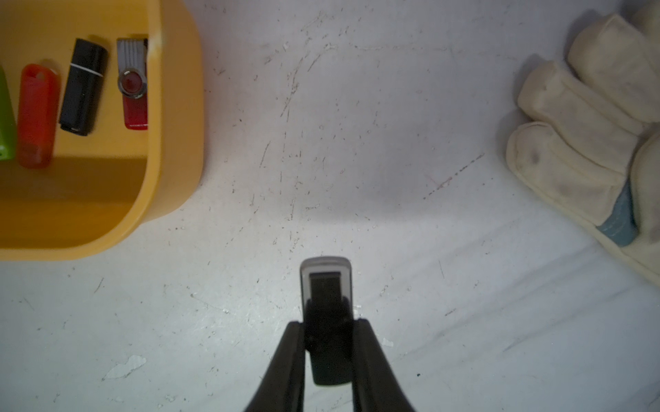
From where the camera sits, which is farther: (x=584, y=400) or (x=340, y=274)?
(x=584, y=400)

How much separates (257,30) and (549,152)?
0.709 feet

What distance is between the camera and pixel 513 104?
0.559 ft

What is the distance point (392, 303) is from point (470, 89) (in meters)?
0.16

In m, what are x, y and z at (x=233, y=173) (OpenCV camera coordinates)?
(-0.069, -0.020, 0.171)

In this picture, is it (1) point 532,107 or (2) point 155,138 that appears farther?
(1) point 532,107

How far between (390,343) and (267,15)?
0.25 m

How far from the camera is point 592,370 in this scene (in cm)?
18.8

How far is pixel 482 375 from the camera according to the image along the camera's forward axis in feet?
0.61

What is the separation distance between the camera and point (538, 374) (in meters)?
0.19

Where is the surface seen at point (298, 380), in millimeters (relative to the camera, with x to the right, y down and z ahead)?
(-7, 44, 61)

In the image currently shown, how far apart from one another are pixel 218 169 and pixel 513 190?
222mm

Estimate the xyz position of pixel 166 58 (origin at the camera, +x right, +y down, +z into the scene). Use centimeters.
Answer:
(-7.3, -6.1, 10.6)

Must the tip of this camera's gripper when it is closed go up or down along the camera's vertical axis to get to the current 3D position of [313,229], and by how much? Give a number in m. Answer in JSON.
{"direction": "up", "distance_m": 0.032}

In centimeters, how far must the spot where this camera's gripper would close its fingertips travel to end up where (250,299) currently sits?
10.4

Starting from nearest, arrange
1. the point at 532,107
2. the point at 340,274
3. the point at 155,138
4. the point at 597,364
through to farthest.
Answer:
the point at 340,274
the point at 155,138
the point at 532,107
the point at 597,364

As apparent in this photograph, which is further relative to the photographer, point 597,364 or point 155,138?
point 597,364

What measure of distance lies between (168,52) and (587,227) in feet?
0.94

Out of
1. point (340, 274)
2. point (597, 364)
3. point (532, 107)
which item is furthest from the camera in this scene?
point (597, 364)

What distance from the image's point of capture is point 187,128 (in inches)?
5.26

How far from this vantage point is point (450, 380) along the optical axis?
0.19 meters

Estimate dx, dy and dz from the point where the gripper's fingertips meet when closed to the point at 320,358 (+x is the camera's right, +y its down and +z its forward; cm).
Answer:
(-0.2, -0.4, -2.2)

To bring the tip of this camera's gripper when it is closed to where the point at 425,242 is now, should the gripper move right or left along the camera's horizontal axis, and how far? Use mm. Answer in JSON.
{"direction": "right", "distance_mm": 75}

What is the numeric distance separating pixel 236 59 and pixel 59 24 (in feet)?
0.40

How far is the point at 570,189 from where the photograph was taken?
16.3 centimetres

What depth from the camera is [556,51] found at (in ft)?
0.55

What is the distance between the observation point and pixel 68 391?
0.18 m
